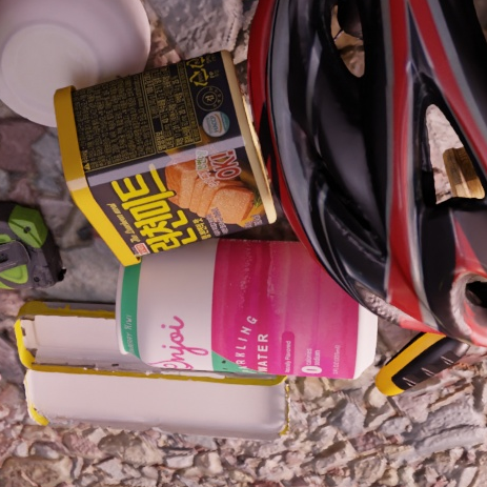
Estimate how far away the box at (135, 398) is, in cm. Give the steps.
Edges: (18, 358), (286, 377)
Real size ≈ 20.6 cm
Size in pixels = sqrt((286 - 18)^2 + (377 - 358)^2) = 269 px
Focal length ≈ 970 px
Distance from the camera = focal length * real size / size in pixels = 970 * 20.6 / 269 = 74.3 cm
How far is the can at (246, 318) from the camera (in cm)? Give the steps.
Edges: (115, 303), (376, 316)
Real size ≈ 17.4 cm
Size in pixels = sqrt((376 - 115)^2 + (316 - 303)^2) = 261 px
Distance from the camera = focal length * real size / size in pixels = 970 * 17.4 / 261 = 64.7 cm
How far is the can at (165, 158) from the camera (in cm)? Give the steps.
Edges: (67, 186), (254, 131)
Real size ≈ 11.5 cm
Size in pixels = sqrt((254 - 67)^2 + (186 - 131)^2) = 195 px
Distance from the camera = focal length * real size / size in pixels = 970 * 11.5 / 195 = 57.2 cm
